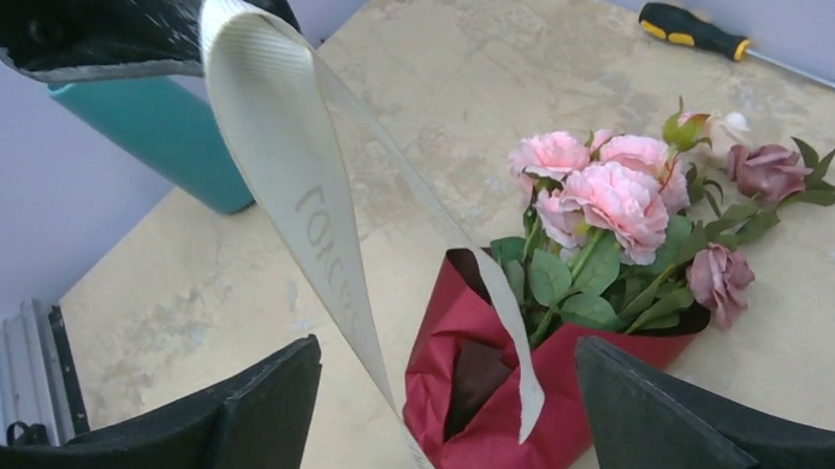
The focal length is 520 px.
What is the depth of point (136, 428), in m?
0.078
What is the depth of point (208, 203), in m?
0.599
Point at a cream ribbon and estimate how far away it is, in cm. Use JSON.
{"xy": [274, 84], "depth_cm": 9.7}
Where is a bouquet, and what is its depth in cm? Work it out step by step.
Pixel: (625, 267)
Opposite edges: (408, 425), (746, 127)
Span in the image = sqrt((746 - 408)^2 + (425 - 127)^2) = 451 px
Actual span: about 33.0 cm
Depth = focal length * actual span / span in the image = 520 * 33.0 / 451 = 38.0 cm
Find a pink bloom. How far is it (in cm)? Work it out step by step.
Pixel: (614, 193)
Opposite edges: (584, 170), (664, 239)
Span in the image = sqrt((664 - 584)^2 + (239 - 170)^2) = 106 px
Actual span: about 6.8 cm
Depth = focal length * actual span / span in the image = 520 * 6.8 / 106 = 33.4 cm
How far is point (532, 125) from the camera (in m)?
0.506
